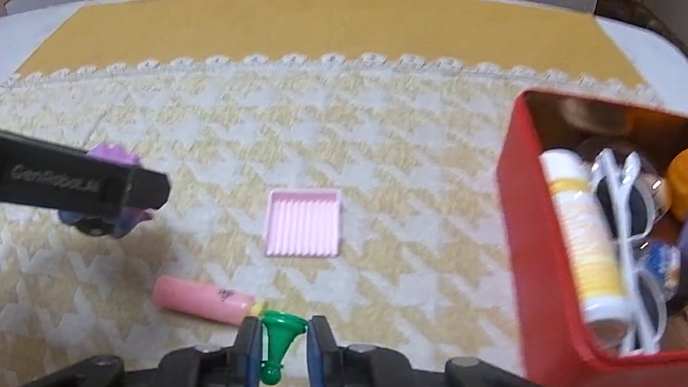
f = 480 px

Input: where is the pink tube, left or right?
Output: left
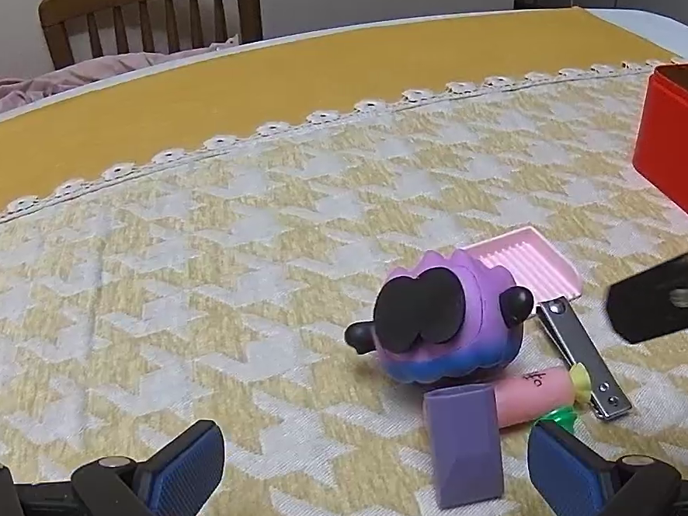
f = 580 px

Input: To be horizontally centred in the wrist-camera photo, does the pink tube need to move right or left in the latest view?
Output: left
